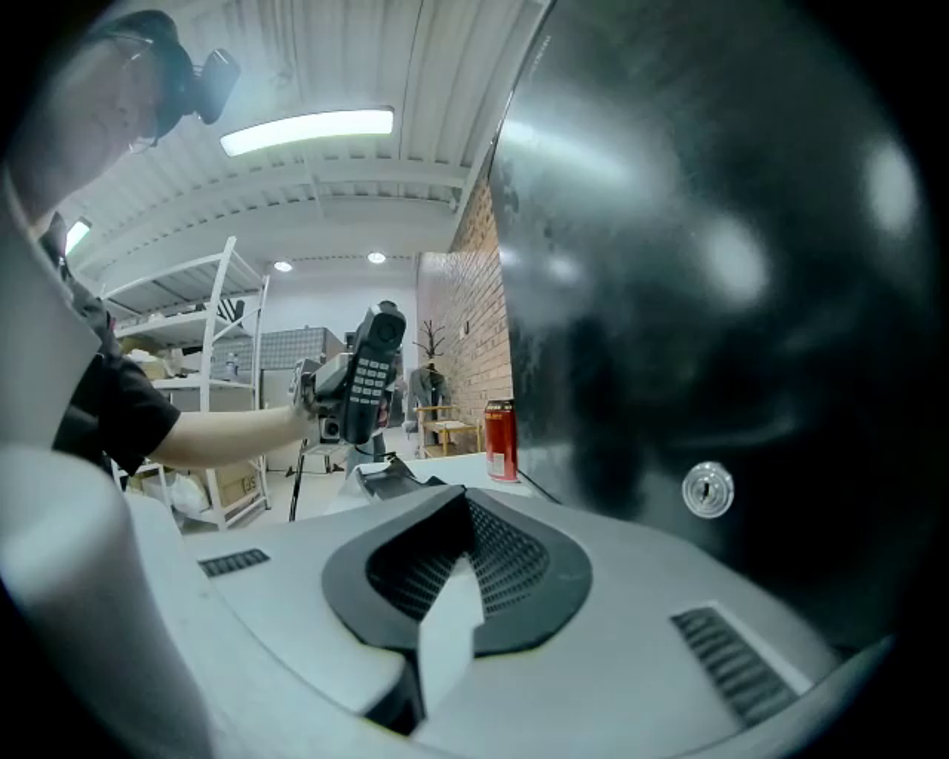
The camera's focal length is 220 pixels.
Depth to the handset seen at (380, 332), please.
A. 667 millimetres
B. 391 millimetres
C. 230 millimetres
C.
Would a 83 millimetres slot accommodate the handset seen at (380, 332) widthwise?
A. No
B. Yes
B.
